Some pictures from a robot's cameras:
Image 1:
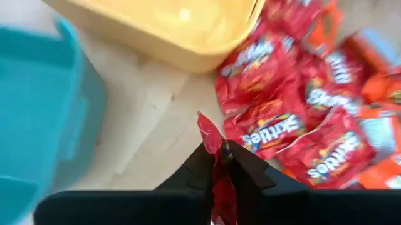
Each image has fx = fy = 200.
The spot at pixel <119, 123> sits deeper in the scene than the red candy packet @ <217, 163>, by 0.118 meters.
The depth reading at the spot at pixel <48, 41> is 0.169 meters.
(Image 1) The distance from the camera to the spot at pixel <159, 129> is 0.208 meters.
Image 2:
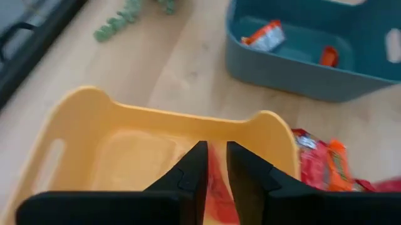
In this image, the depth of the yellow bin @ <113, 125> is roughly 0.228 meters.
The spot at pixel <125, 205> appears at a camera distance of 0.034 meters.
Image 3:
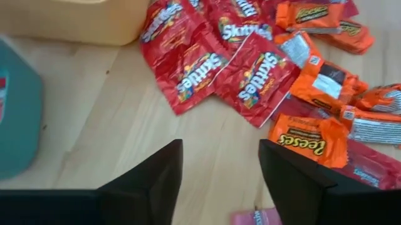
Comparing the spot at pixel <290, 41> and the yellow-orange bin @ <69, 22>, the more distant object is the spot at pixel <290, 41>.
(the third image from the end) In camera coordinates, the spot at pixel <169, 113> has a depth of 0.212 meters.
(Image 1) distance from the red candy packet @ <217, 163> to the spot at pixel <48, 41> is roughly 0.179 meters
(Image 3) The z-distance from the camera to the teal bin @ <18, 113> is 0.173 meters.
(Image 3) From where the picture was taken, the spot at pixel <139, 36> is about 0.234 meters away.
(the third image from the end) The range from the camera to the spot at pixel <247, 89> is 0.209 meters.
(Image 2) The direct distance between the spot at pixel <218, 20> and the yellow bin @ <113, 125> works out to 0.222 meters.
